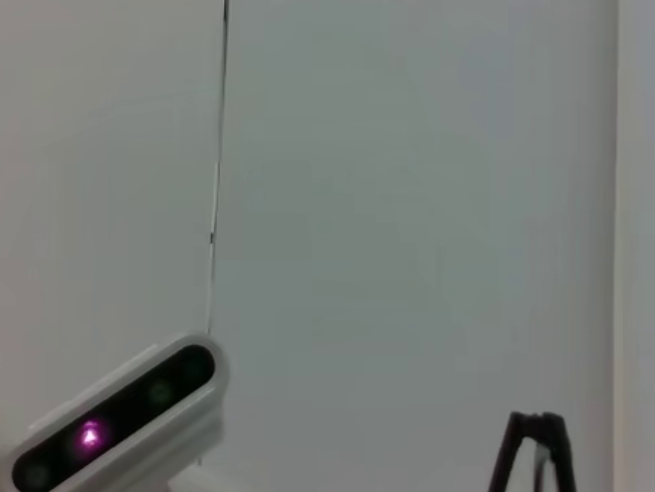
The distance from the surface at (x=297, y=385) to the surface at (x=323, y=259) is 0.119 m.
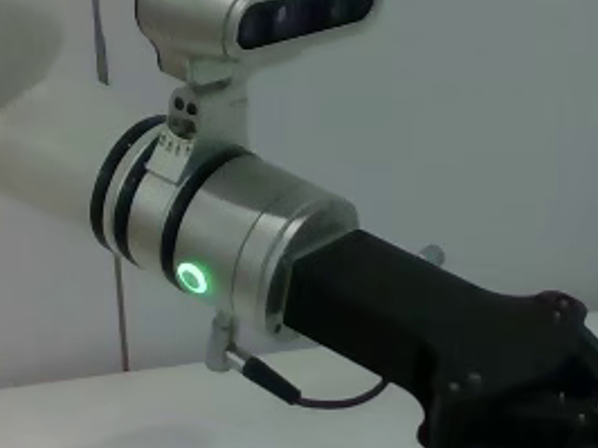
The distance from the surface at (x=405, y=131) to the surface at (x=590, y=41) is 0.154 m.
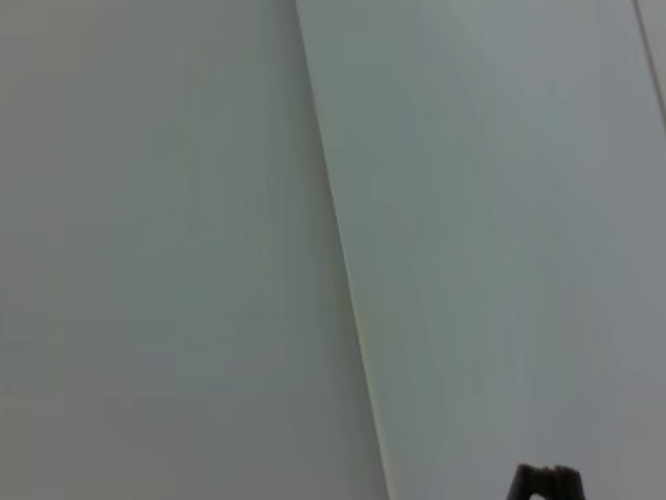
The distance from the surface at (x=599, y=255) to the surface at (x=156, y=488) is 0.379 m.
